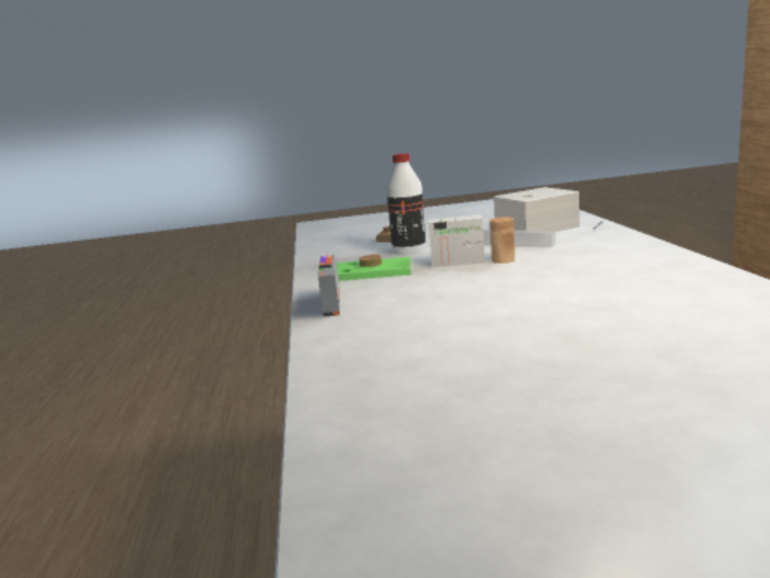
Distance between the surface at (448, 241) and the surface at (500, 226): 8.4 centimeters
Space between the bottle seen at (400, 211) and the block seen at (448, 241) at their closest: 6.8 centimeters
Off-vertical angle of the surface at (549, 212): 0 deg
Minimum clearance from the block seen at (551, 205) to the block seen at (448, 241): 14.6 centimeters
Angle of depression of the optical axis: 17 deg
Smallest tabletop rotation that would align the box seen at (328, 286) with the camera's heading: 2 deg
